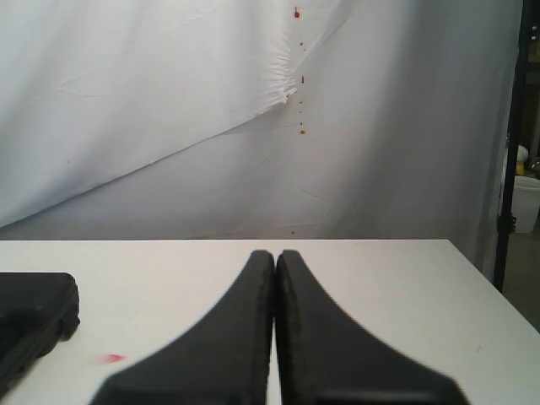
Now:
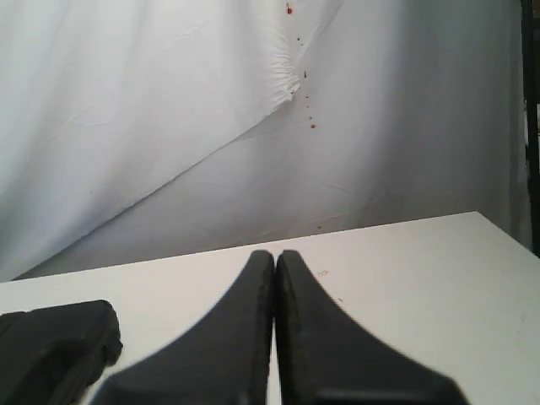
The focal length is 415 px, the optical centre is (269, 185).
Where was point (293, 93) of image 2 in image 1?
[288, 96]
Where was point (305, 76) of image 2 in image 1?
[303, 81]
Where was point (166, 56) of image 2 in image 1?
[167, 37]
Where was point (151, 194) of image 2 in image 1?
[129, 174]
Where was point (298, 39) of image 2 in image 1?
[301, 43]
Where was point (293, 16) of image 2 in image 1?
[299, 20]
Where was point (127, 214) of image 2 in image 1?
[102, 190]
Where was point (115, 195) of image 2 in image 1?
[92, 169]
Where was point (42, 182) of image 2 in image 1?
[18, 144]
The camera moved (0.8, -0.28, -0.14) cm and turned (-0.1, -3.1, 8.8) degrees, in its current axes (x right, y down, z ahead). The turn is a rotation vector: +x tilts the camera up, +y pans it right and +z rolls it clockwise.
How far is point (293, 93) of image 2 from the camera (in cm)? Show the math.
Same point in image 1: (288, 96)
Lens distortion: small
With the camera's turn undone = (288, 96) rotated by (0.1, 3.1, -8.8) degrees = (297, 91)
Disparity in x = 297 - 293 = 4 px, too small to triangulate
Estimated depth ≈ 91.4 cm
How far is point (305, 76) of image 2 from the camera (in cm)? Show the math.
Same point in image 1: (303, 81)
Lens distortion: small
With the camera's turn undone = (303, 81) rotated by (0.1, 3.1, -8.8) degrees = (309, 74)
Disparity in x = 309 - 305 = 4 px, too small to triangulate
Estimated depth ≈ 93.3 cm
